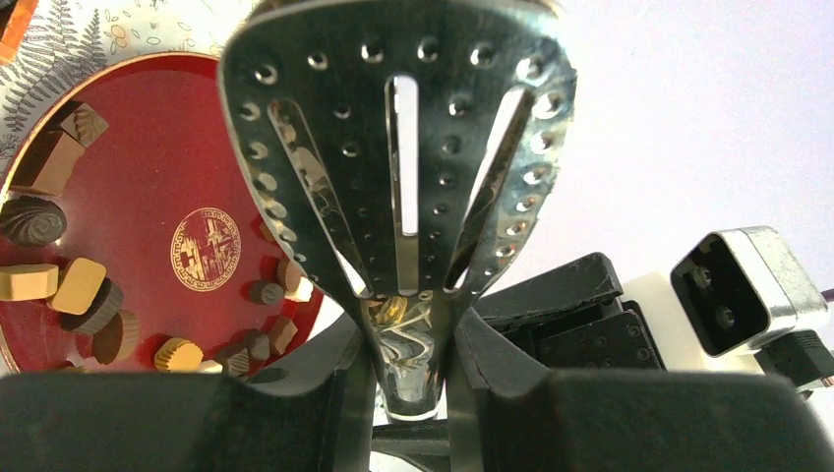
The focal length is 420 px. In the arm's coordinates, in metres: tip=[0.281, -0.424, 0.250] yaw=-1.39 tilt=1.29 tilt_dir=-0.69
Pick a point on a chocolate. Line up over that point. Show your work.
Chocolate: pixel (32, 218)
Spot straight below the gripper: (29, 244)
Error right in the picture ~ 0.003 m
Error up in the picture ~ 0.014 m
Picture right, in the arm's axes = (cos(yaw), sin(yaw)) = (cos(-1.39), sin(-1.39)) = (0.180, -0.984)
Picture up, in the arm's axes = (-sin(yaw), cos(yaw)) = (0.984, 0.180)
Move = error right * picture right + error up * picture up = 0.003 * (0.180, -0.984) + 0.014 * (0.984, 0.180) = (0.014, 0.000) m
New position = tip + move = (0.281, -0.424) + (0.014, 0.000) = (0.295, -0.424) m
Distance to move = sqrt(0.014**2 + 0.000**2) = 0.014 m
Lined up before the move (within 0.02 m)? 0.014 < 0.02, so yes
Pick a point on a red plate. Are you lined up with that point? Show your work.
Red plate: pixel (157, 206)
Spot straight below the gripper: (29, 244)
Error right in the picture ~ 0.085 m
Error up in the picture ~ 0.011 m
Picture right, in the arm's axes = (cos(yaw), sin(yaw)) = (cos(-1.39), sin(-1.39)) = (0.180, -0.984)
Picture up, in the arm's axes = (-sin(yaw), cos(yaw)) = (0.984, 0.180)
Move = error right * picture right + error up * picture up = 0.085 * (0.180, -0.984) + 0.011 * (0.984, 0.180) = (0.026, -0.082) m
New position = tip + move = (0.281, -0.424) + (0.026, -0.082) = (0.307, -0.506) m
Distance to move = sqrt(0.026**2 + (-0.082)**2) = 0.086 m
Lined up (within 0.02 m)? 0.086 >= 0.02, so no
